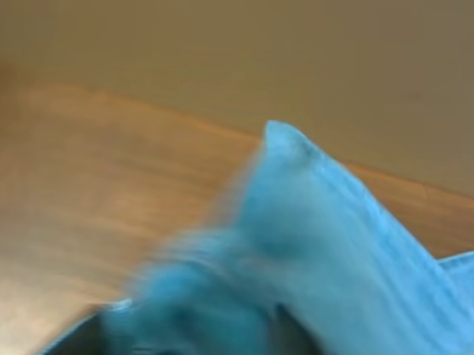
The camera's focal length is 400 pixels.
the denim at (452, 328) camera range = 35.4 cm
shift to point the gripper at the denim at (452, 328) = right: 23.9 cm, then down: 20.2 cm
